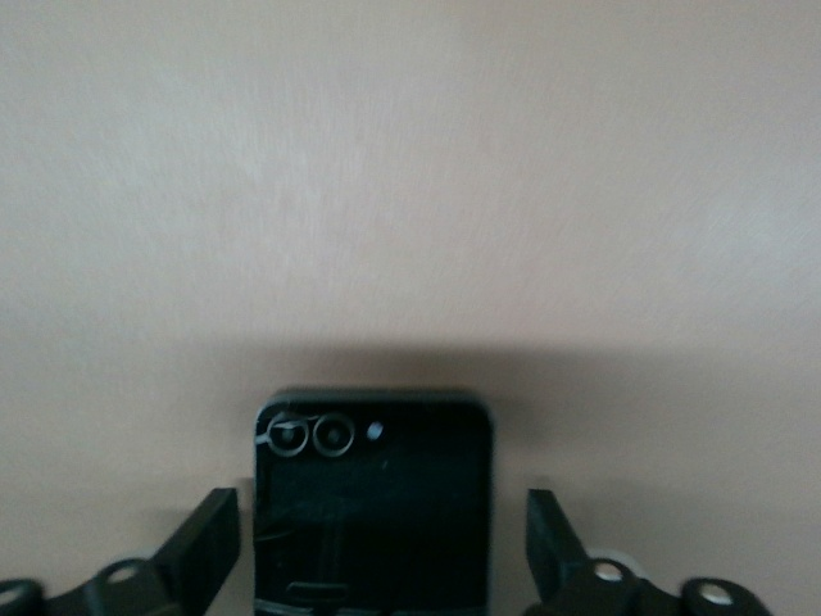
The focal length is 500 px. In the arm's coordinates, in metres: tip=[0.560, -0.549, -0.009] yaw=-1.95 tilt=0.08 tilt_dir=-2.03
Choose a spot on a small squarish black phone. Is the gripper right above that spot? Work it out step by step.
Small squarish black phone: at (373, 475)
Going straight down, the gripper lands at: (383, 501)
Gap right in the image ≈ -0.003 m
Gap up in the image ≈ 0.023 m
Image right, in the arm's axes = (cos(yaw), sin(yaw)) = (cos(-1.95), sin(-1.95)) = (-0.370, -0.929)
Image up, in the arm's axes = (-sin(yaw), cos(yaw)) = (0.929, -0.370)
Move = gap right × image right + gap up × image up = -0.003 × (-0.370, -0.929) + 0.023 × (0.929, -0.370) = (0.022, -0.006) m
Goal = tip + move = (0.560, -0.549) + (0.022, -0.006) = (0.582, -0.555) m
Length of the move = √(0.022² + (-0.006)²) = 0.023 m
Lined up (within 0.02 m)? 0.023 ≥ 0.02, so no
